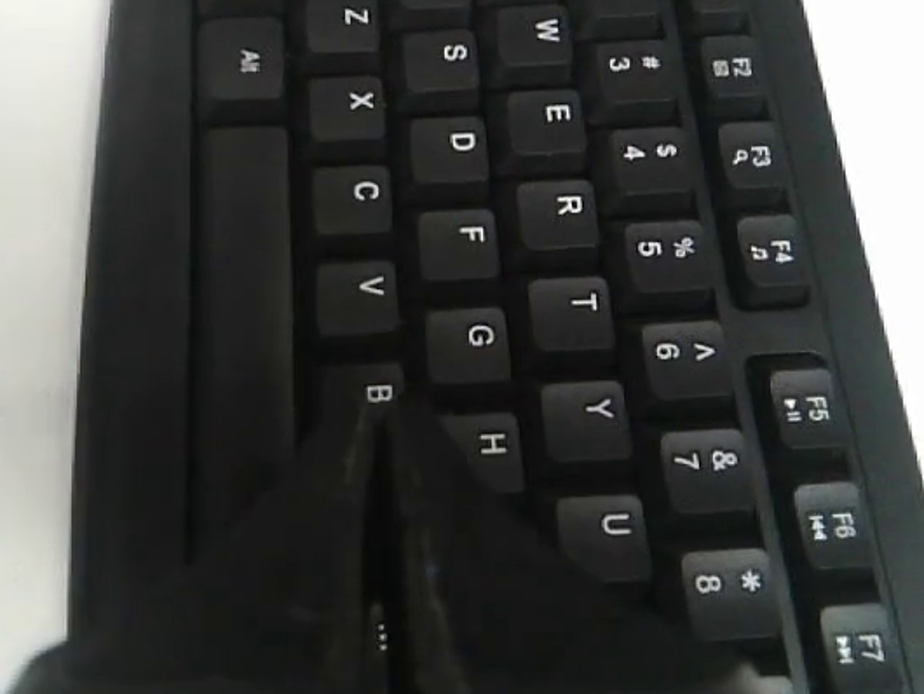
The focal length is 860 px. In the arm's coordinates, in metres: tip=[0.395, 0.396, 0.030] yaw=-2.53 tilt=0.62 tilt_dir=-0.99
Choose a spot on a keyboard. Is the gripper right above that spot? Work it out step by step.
Keyboard: at (509, 190)
Going straight down, the gripper lands at: (371, 501)
Offset right in the image ≈ 0.025 m
Offset up in the image ≈ 0.055 m
Image right, in the arm's axes = (cos(yaw), sin(yaw)) = (cos(-2.53), sin(-2.53)) = (-0.819, -0.574)
Image up, in the arm's axes = (-sin(yaw), cos(yaw)) = (0.574, -0.819)
Move = offset right × image right + offset up × image up = 0.025 × (-0.819, -0.574) + 0.055 × (0.574, -0.819) = (0.011, -0.059) m
New position = tip + move = (0.395, 0.396) + (0.011, -0.059) = (0.406, 0.337) m
Length of the move = √(0.011² + (-0.059)²) = 0.060 m
Lined up (within 0.02 m)? 0.060 ≥ 0.02, so no
